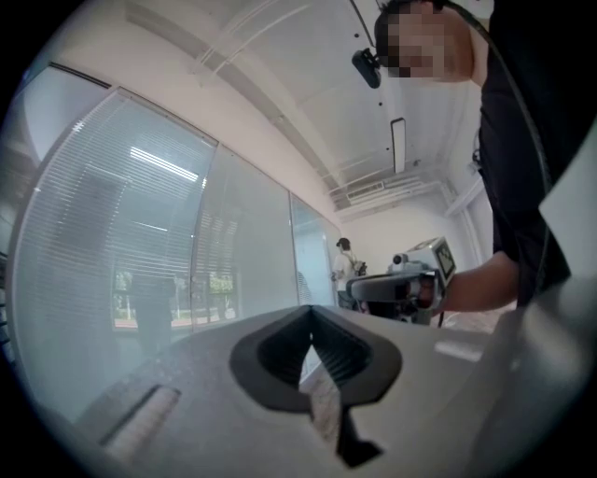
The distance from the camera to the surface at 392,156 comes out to 2.29 m.
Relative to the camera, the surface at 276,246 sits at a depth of 1.33 m.
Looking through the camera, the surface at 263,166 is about 1.42 m away.
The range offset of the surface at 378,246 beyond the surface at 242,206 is 1.82 m.
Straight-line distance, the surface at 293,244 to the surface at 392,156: 2.64 m.
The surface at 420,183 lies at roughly 2.31 m from the camera.
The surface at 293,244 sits 1.57 m from the camera.
